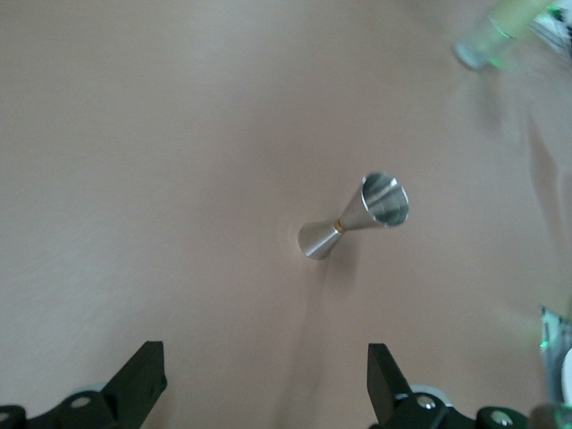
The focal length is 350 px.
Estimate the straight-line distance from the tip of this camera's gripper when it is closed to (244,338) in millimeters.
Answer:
141

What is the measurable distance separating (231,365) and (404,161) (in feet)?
1.151

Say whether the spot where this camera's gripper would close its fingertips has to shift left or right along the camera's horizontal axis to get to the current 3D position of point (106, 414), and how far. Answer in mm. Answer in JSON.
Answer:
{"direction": "left", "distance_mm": 41}

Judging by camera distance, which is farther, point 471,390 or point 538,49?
point 538,49

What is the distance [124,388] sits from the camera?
0.115 meters

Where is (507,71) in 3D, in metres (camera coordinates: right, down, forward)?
(0.480, -0.324, 0.754)

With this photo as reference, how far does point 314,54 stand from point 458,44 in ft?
1.225

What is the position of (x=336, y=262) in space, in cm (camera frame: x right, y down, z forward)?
(5.1, 4.7, 36.9)

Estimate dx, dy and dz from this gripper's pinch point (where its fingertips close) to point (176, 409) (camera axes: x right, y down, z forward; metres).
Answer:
(-0.073, 0.080, 0.091)

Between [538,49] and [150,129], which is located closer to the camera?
[150,129]

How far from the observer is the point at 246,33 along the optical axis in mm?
434

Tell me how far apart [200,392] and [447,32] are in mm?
769

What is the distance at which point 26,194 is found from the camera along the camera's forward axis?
0.860 ft

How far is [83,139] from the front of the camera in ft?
0.971

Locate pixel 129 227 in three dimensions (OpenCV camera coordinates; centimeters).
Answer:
(-13.3, 0.8, 28.7)

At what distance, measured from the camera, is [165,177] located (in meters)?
0.317

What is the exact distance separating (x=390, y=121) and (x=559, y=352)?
404mm

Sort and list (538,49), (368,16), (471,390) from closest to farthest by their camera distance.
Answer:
(471,390) → (368,16) → (538,49)

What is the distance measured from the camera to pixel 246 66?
1.353ft

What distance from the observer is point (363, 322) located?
356 millimetres

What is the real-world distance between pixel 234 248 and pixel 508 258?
1.380 feet

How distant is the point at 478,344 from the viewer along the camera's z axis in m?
0.420

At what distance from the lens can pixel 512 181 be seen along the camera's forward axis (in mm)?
594

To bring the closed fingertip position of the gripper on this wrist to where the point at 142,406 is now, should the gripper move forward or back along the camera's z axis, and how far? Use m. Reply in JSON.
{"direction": "back", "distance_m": 0.036}

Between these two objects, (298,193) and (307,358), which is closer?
(307,358)

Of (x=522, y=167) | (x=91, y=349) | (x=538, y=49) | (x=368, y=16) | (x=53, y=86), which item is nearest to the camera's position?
(x=91, y=349)

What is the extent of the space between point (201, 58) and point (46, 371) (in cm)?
32.8
